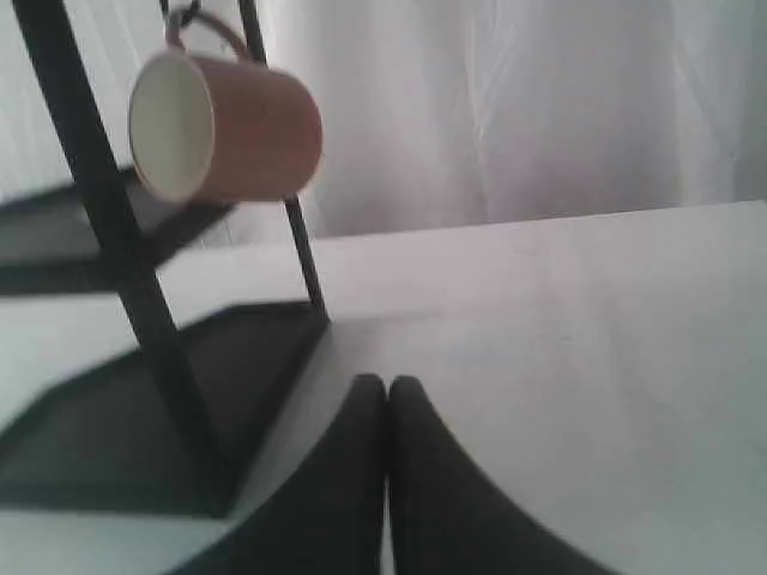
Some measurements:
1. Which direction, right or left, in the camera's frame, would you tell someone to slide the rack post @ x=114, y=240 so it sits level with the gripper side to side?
right
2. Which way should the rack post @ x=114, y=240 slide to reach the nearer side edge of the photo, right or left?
left
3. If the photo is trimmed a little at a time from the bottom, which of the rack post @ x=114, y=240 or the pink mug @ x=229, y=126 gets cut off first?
the rack post
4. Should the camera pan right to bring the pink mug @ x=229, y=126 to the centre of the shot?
no
